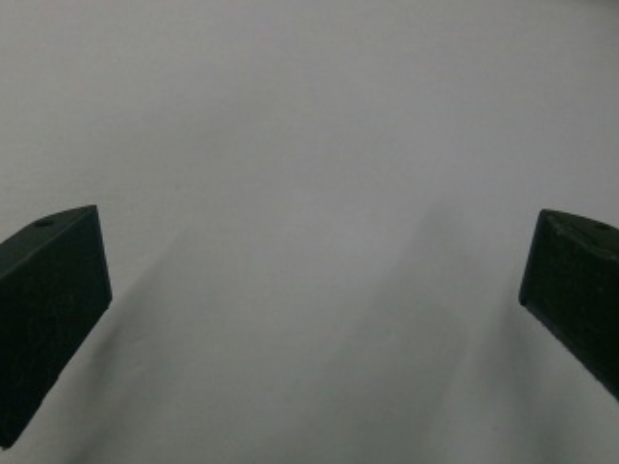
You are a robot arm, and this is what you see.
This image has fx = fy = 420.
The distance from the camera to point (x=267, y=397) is 10.0 cm.
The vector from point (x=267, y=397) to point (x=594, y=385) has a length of 8.3 cm.
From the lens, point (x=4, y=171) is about 12.0 cm away.
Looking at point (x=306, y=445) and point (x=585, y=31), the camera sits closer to point (x=306, y=445).
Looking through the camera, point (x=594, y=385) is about 11.0 cm away.
